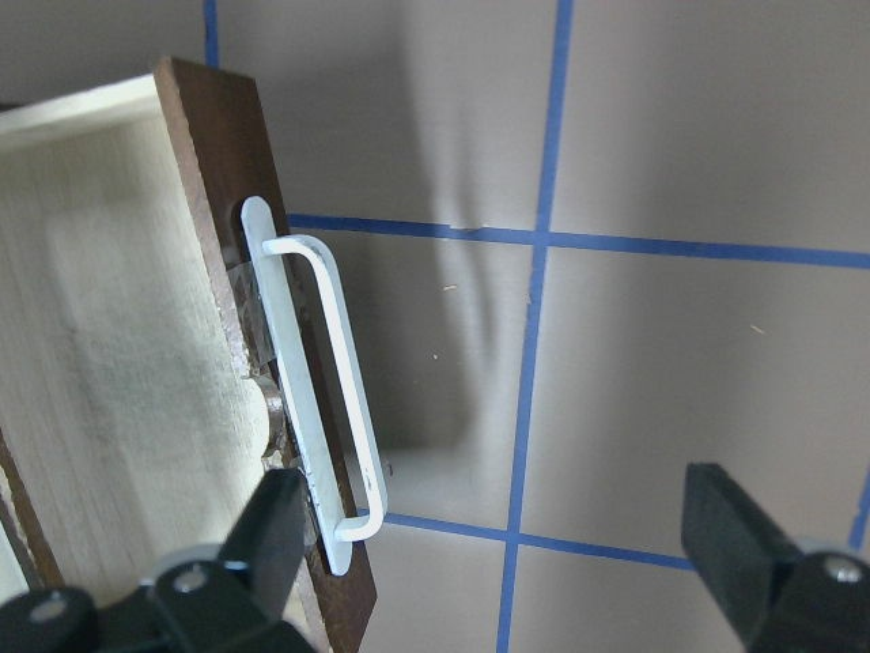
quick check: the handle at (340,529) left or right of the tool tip left
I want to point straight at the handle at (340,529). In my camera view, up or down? down
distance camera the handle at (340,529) approx. 13.2 in
